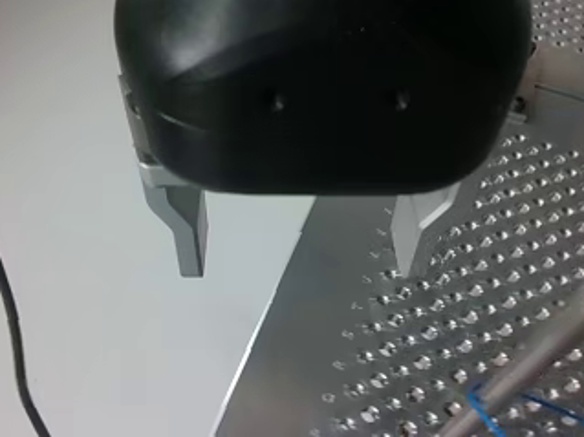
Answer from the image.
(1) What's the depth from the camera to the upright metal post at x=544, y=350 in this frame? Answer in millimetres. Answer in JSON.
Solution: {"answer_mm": 195}
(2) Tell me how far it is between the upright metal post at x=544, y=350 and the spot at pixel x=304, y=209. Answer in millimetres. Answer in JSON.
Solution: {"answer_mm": 208}
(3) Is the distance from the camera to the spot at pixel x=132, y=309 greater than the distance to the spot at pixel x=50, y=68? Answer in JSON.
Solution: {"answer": false}
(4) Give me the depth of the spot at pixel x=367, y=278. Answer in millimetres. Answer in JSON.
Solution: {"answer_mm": 347}
